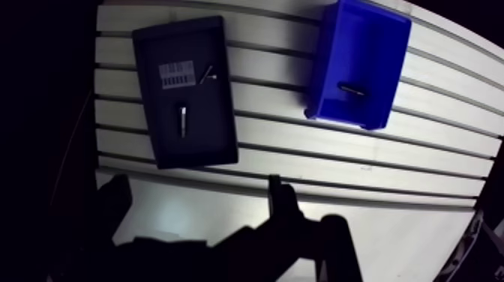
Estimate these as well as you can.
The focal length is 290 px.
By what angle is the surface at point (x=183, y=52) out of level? Roughly 1°
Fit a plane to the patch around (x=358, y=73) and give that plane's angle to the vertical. Roughly 88°
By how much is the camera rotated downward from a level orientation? Roughly 70°
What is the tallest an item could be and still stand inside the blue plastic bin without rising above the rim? Roughly 2.9 inches
